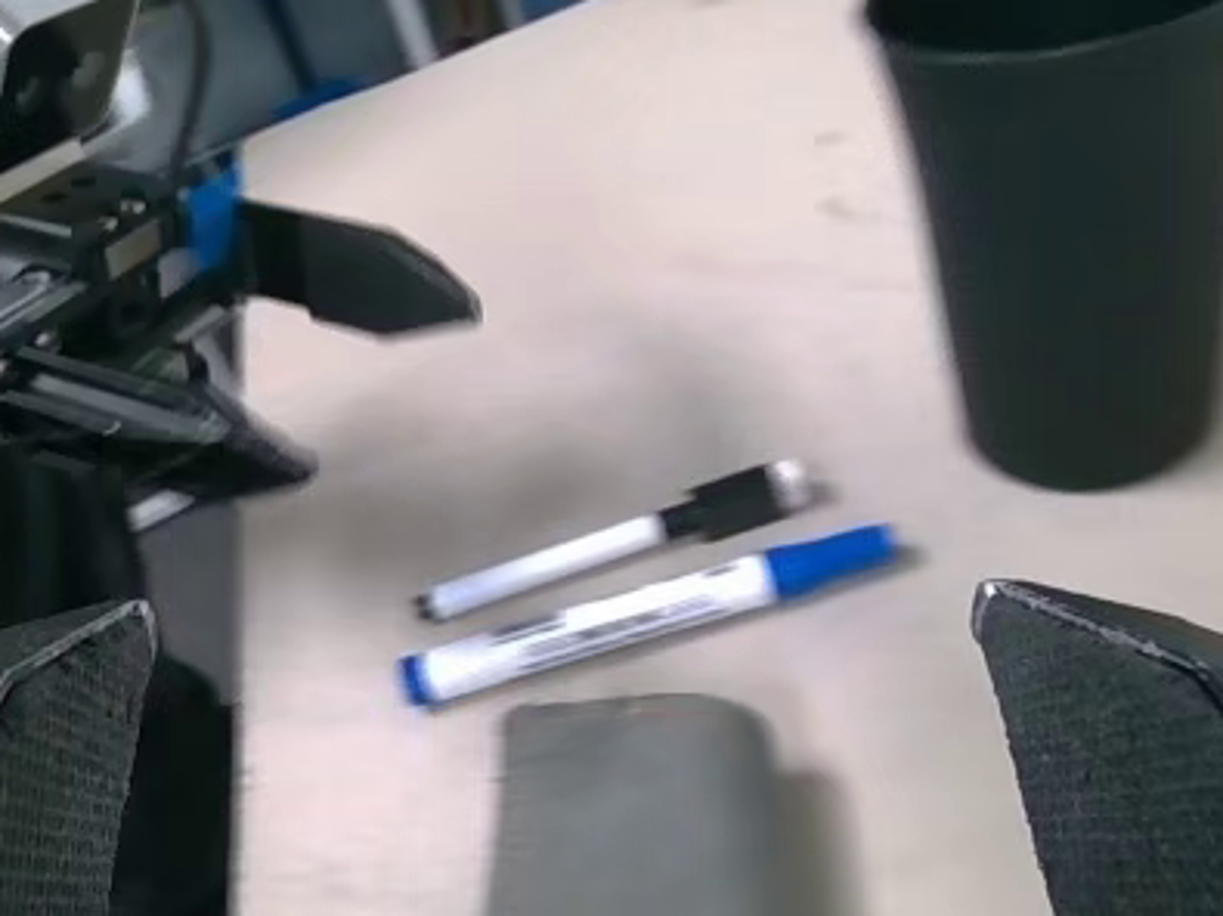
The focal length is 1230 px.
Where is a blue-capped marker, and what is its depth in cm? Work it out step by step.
Location: (787, 570)
Edge pixels: (403, 686), (893, 541)
Apparent size = √((893 − 403)² + (686 − 541)²) = 511 px
Real size ≈ 12.6 cm
Depth = focal length × real size / apparent size = 1230 × 12.6 / 511 = 30.3 cm
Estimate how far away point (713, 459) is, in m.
0.346
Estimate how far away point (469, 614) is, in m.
0.341
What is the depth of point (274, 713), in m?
0.341
